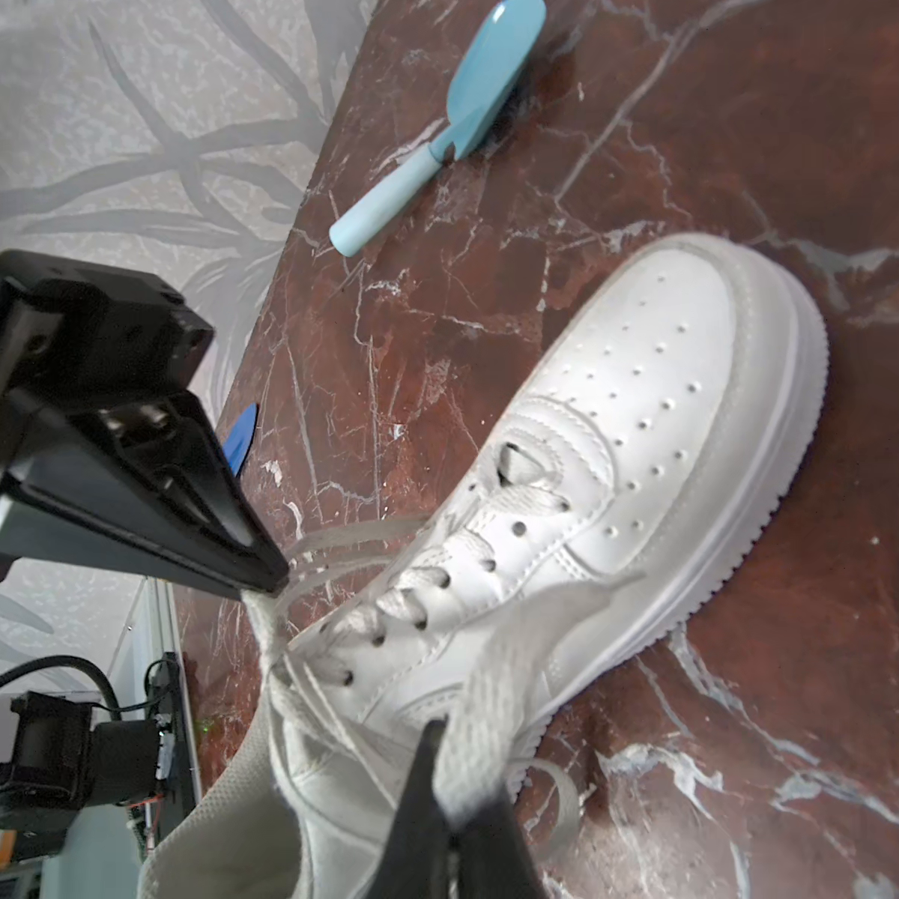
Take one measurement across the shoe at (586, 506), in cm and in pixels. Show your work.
Actual span ≈ 19.9 cm
Edges: (272, 783), (815, 306)
Span in pixels = √((815 − 272)² + (783 − 306)²) = 723 px
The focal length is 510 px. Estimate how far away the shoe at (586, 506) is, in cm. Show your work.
Distance from the camera = focal length × actual span ÷ span in pixels = 510 × 19.9 ÷ 723 = 14.0 cm
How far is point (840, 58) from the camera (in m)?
0.173
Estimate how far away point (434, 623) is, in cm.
14.4
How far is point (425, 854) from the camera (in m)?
0.064
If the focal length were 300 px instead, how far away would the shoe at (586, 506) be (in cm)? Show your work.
Distance from the camera = focal length × actual span ÷ span in pixels = 300 × 19.9 ÷ 723 = 8.3 cm
